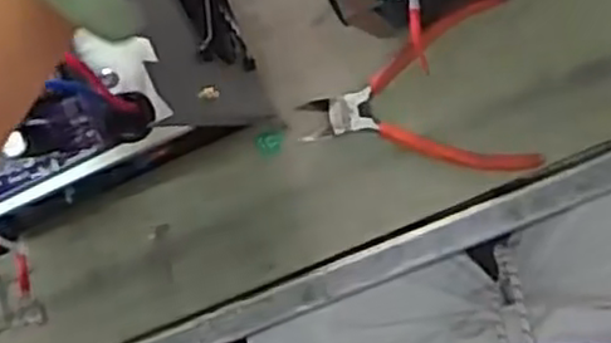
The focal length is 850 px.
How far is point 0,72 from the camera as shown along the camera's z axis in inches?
11.43

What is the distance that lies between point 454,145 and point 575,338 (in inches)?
6.02

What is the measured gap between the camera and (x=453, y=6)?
1.680 ft

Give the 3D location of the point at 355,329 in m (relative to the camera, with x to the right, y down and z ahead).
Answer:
(0.039, 0.119, 0.655)

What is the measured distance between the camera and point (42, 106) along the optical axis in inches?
16.99

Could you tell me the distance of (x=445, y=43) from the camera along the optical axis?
0.537m

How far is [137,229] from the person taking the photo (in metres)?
0.576

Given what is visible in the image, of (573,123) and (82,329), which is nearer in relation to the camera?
(573,123)

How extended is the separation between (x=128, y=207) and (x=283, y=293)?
114 mm

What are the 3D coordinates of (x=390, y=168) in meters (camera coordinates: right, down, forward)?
(0.055, -0.002, 0.542)

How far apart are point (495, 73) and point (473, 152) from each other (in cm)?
5.4

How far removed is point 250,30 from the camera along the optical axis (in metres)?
0.559

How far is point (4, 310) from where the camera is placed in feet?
1.990

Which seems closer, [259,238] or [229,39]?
[229,39]

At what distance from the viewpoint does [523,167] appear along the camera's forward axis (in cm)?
52.3

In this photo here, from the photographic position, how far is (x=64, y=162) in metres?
0.440

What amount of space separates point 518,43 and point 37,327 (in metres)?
0.368

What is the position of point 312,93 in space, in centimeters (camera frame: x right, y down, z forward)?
(0.5, -5.1, 55.5)

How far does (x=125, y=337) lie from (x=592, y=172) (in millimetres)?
325

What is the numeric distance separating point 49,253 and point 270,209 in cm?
14.8
